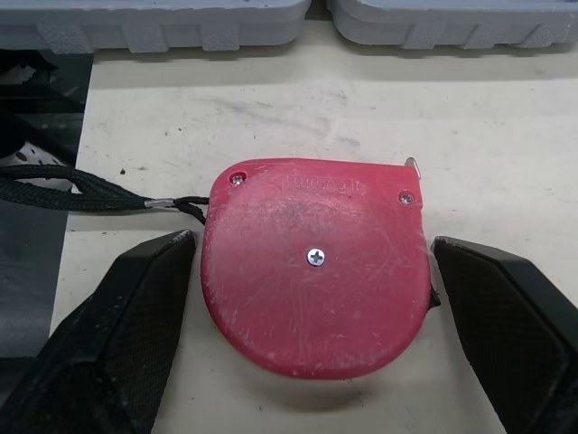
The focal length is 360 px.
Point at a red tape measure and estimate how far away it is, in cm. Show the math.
Location: (316, 272)
Endpoints: (200, 268), (429, 268)
Span in pixels = 429 - 200 = 229 px
Physical span ≈ 5.4 cm
Distance from the camera = focal length * physical span / span in pixels = 360 * 5.4 / 229 = 8.5 cm
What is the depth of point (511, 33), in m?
0.134
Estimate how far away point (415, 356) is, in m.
0.091
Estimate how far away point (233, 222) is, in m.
0.085
